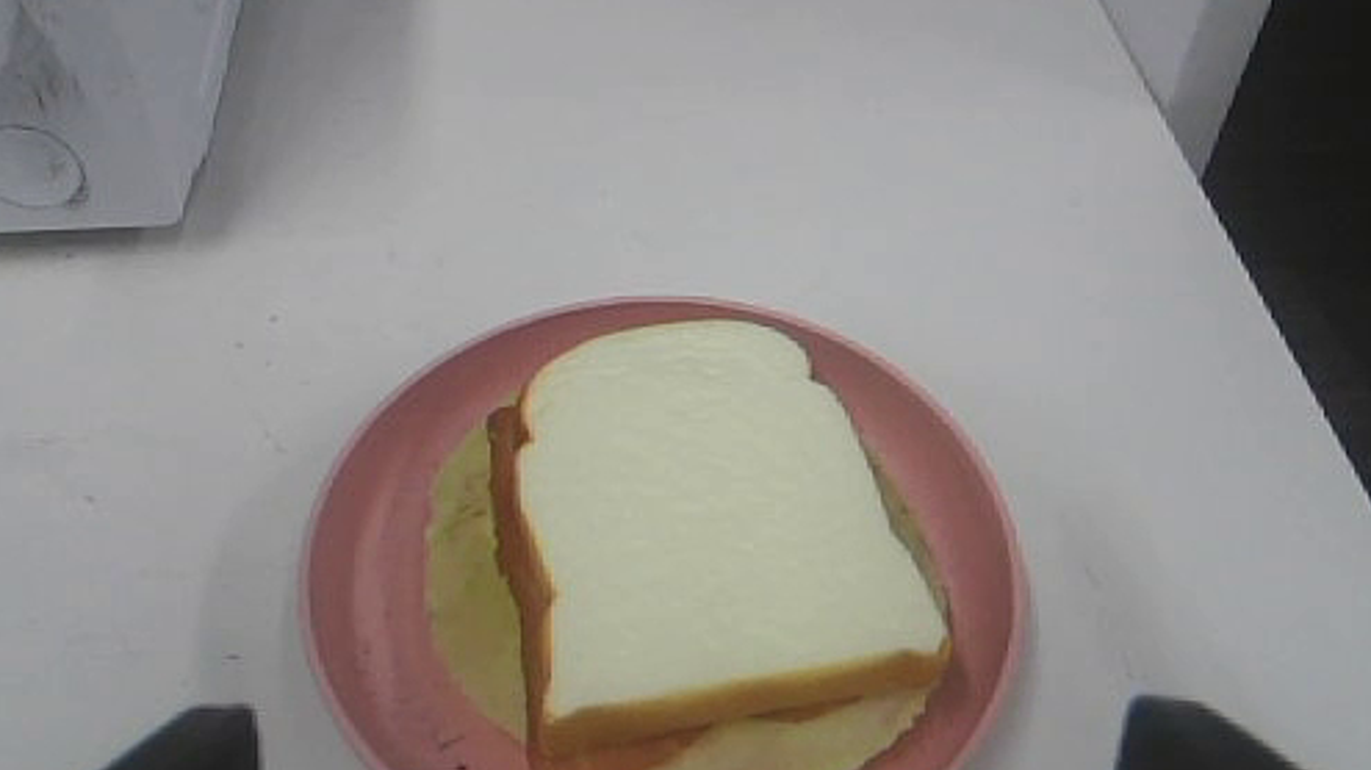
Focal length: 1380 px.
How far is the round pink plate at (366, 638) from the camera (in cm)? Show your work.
True span ≈ 20.4 cm
Edges: (308, 598), (1028, 598)
Span in the image = 1028 − 308 = 720 px
Depth = focal length × true span ÷ span in the image = 1380 × 20.4 ÷ 720 = 39.1 cm
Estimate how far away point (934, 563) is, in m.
0.416
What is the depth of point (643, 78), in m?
0.602
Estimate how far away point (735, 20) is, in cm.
63.2
